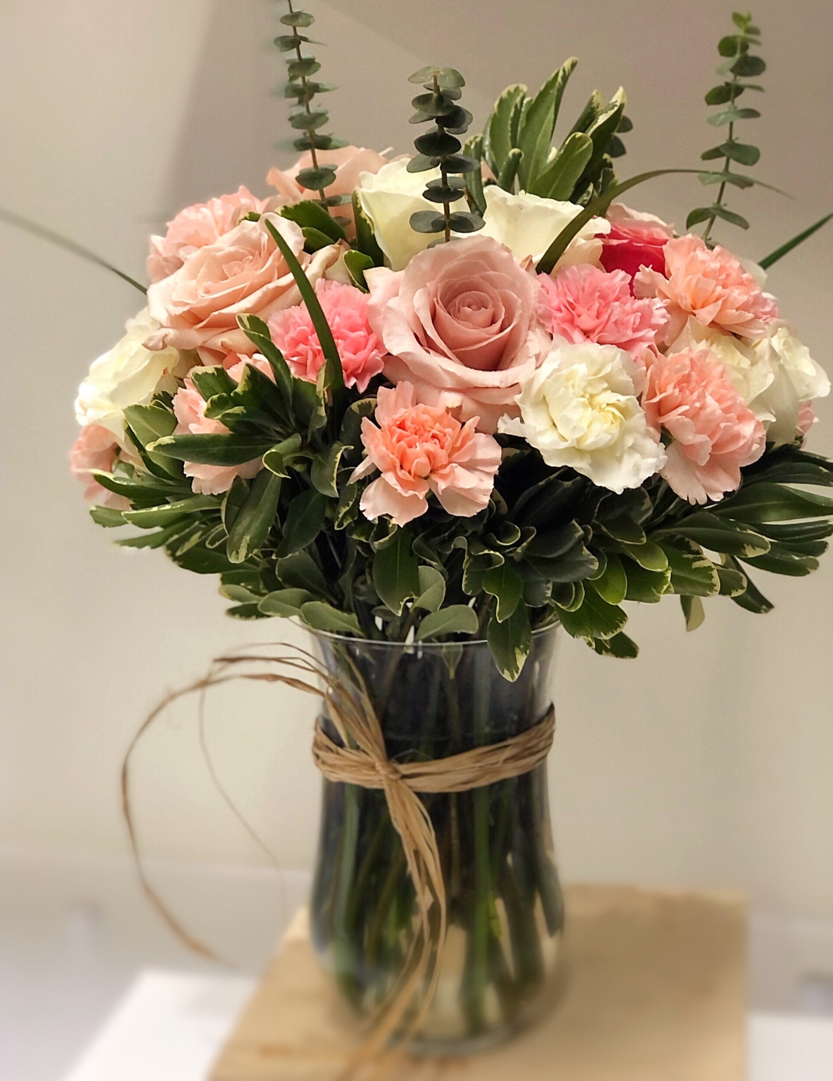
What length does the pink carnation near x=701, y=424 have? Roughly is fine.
7 cm, roughly.
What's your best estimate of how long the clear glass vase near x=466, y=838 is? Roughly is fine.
Looks like 21 cm.
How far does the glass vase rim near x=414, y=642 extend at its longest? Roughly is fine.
About 12 cm.
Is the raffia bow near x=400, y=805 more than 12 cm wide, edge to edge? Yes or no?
Yes.
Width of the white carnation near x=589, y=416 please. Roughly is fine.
The white carnation near x=589, y=416: about 7 cm.
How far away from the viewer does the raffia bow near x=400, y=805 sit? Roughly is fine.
The camera is 79 cm from the raffia bow near x=400, y=805.
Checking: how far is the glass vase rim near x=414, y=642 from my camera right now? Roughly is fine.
Depth: 77 cm.
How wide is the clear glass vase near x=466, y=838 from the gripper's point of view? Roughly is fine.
Somewhere near 12 cm.
